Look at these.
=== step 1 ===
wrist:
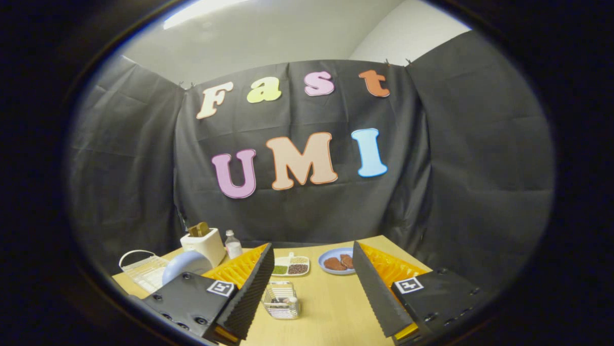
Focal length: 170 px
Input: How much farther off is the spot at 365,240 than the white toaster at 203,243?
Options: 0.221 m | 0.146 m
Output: 0.221 m
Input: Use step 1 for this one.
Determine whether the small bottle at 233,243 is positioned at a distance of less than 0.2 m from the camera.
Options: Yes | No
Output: No
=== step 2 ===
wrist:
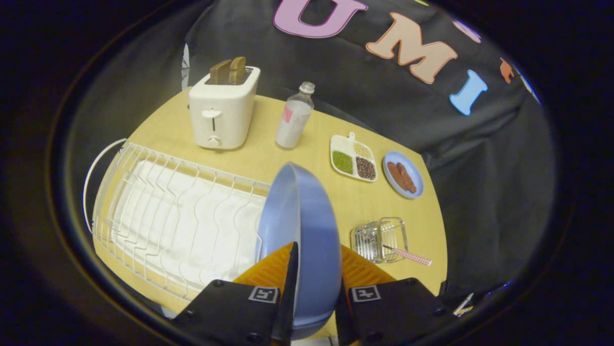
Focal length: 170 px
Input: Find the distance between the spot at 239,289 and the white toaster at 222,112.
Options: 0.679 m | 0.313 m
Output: 0.313 m
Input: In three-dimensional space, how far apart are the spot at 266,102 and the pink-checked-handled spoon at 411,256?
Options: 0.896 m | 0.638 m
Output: 0.638 m
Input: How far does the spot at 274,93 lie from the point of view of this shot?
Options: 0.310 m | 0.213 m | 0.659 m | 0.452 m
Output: 0.659 m
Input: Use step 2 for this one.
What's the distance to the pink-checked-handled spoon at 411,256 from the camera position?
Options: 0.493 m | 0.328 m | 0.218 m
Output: 0.218 m
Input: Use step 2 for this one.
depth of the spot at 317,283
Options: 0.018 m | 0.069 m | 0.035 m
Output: 0.069 m
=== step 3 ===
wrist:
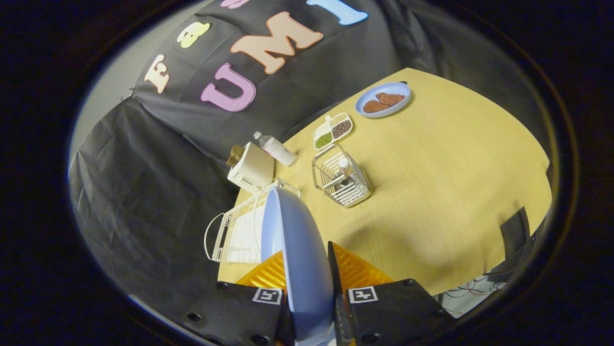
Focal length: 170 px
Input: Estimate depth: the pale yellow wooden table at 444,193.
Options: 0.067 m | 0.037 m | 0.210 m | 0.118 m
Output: 0.210 m
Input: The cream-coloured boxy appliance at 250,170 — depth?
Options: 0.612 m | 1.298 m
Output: 0.612 m
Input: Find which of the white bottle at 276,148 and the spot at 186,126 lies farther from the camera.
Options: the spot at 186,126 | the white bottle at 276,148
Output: the spot at 186,126
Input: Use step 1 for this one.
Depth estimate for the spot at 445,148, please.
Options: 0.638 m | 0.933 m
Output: 0.638 m
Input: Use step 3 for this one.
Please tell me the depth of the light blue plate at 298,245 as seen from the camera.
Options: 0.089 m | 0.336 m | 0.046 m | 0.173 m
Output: 0.089 m
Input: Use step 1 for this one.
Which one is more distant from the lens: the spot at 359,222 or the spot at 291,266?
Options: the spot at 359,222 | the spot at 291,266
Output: the spot at 359,222
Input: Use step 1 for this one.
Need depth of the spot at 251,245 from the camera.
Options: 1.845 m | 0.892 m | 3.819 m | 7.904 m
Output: 0.892 m
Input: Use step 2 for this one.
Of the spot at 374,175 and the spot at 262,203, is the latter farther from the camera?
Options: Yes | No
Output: No
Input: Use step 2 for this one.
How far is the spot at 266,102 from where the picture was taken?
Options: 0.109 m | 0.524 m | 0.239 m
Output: 0.524 m
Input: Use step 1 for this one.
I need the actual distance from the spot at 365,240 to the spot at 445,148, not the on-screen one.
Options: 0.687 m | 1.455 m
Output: 0.687 m
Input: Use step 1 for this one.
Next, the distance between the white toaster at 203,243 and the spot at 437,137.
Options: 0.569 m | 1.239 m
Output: 1.239 m
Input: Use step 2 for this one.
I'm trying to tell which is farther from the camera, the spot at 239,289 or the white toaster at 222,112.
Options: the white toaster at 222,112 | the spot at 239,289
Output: the white toaster at 222,112
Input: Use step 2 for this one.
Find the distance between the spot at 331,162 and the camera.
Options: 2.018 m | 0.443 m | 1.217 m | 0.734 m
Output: 0.443 m
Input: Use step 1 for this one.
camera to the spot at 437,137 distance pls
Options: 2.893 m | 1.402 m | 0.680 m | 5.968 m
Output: 0.680 m
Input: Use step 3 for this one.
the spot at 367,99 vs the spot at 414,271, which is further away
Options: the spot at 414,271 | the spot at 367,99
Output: the spot at 367,99
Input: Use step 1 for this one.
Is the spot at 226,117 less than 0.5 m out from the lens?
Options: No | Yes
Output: No
